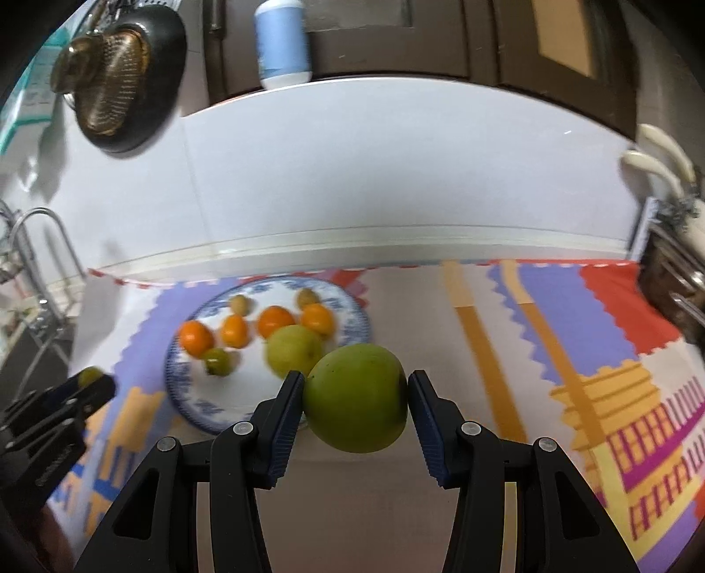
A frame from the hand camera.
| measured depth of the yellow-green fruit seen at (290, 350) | 8.1 inches. |
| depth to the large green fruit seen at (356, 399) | 3.8 inches. |
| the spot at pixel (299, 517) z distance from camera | 5.4 inches. |
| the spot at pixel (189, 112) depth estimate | 9.2 inches. |
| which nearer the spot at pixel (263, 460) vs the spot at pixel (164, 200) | The spot at pixel (263, 460). |
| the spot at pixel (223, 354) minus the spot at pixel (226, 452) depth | 6.6 inches. |
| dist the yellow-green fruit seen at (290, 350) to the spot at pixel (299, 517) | 5.0 inches. |
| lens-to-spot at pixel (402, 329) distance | 10.7 inches. |
